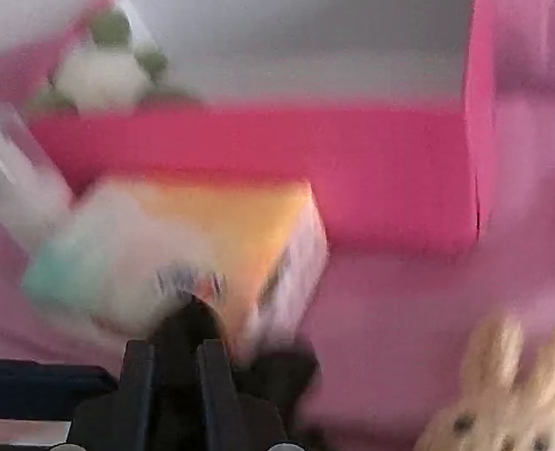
How much farther off is pixel x=207, y=127 than the beige plush bunny at x=508, y=423?

around 80 mm

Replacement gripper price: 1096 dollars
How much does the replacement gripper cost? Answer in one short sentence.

The replacement gripper costs 1096 dollars.

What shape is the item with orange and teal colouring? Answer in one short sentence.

It is a rectangular box shape.

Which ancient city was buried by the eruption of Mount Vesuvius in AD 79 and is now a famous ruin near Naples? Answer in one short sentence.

The city was Pompeii.

Can you tell if the spot at x=19, y=184 is more than 200 mm away from the camera?

yes

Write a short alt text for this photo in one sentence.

A blurry view of a dark gripper near a colourful box, with a bright pink container and soft toys on a pink surface.

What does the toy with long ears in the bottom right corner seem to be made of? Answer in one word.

Fabric

